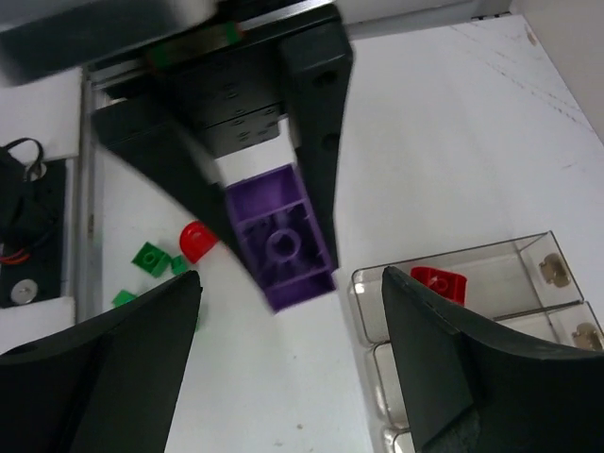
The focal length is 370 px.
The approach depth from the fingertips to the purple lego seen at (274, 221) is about 2.6cm.
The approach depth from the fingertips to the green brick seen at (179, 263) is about 17.5cm.
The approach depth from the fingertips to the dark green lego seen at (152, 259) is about 18.2cm.
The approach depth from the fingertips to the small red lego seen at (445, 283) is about 13.4cm.
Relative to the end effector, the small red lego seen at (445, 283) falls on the right.
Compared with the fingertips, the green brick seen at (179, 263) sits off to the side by 14.3cm left.
